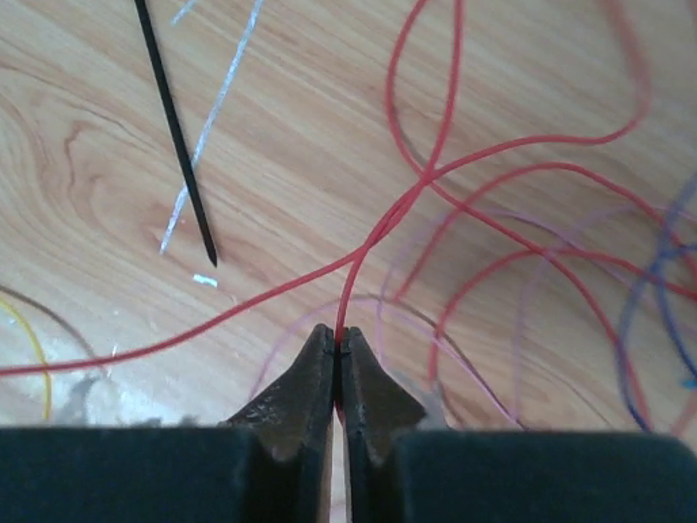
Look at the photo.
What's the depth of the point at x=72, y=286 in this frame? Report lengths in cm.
19.7
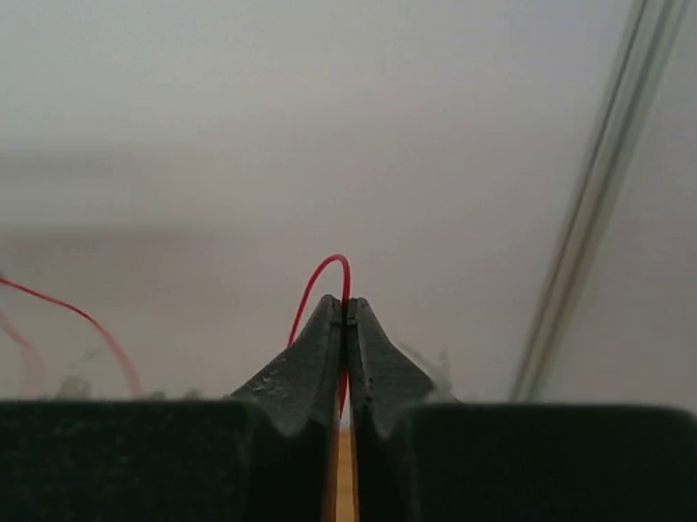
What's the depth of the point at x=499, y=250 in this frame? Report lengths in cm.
66.1
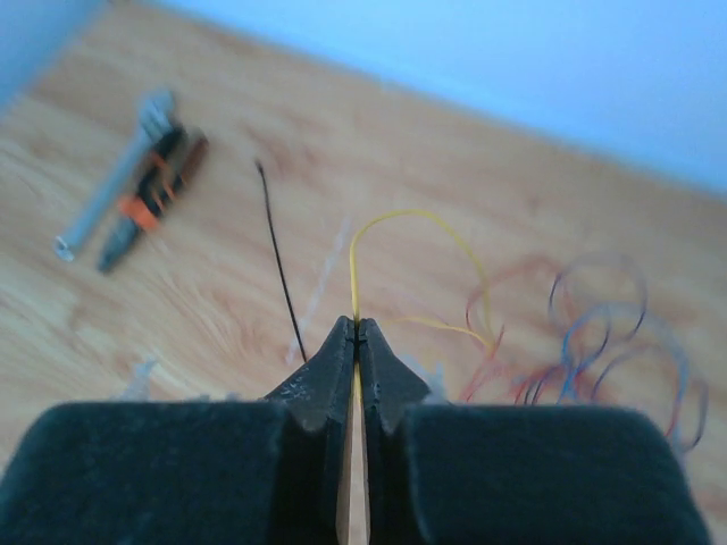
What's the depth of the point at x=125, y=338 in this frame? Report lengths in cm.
46.2
